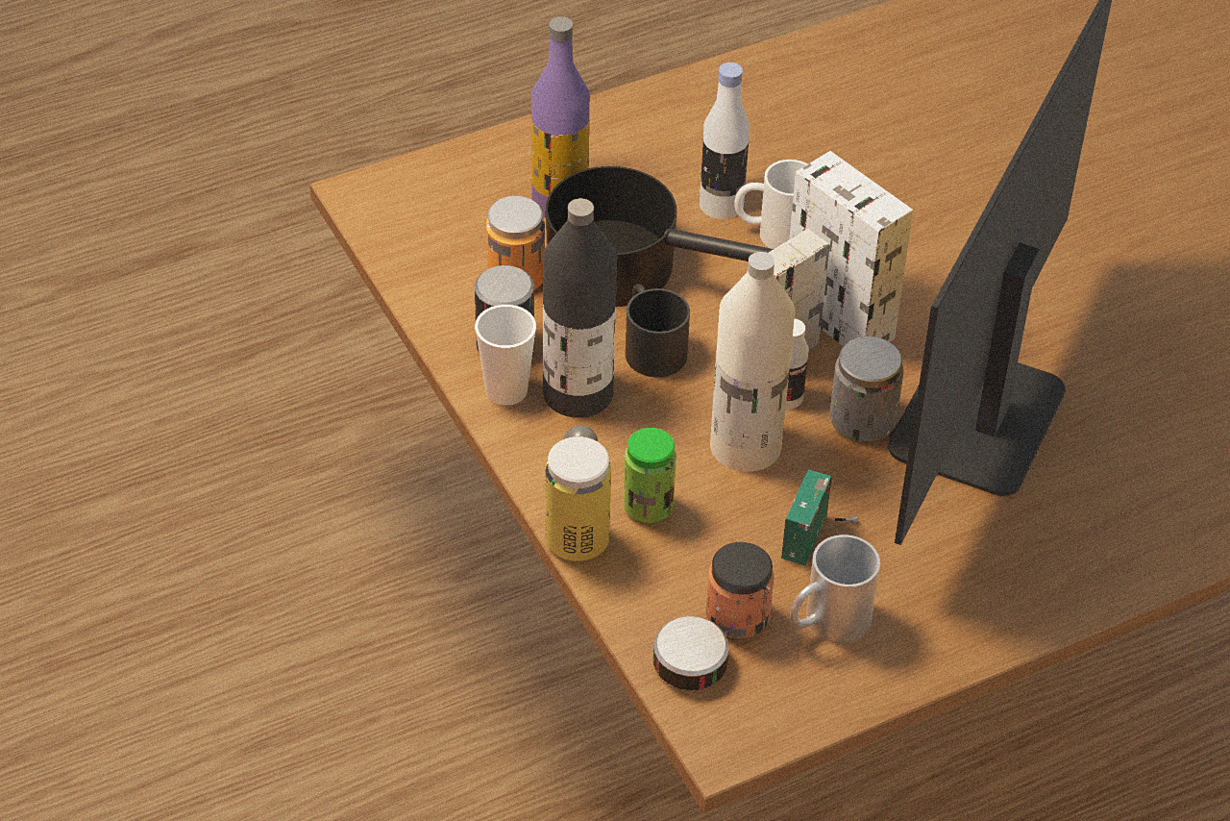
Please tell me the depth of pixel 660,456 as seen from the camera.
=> 2.92 m
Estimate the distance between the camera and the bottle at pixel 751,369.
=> 2.93 m
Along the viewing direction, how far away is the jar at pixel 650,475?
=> 2.93 m
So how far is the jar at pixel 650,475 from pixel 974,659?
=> 0.43 m
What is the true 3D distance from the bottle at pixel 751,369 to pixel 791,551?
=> 0.22 m
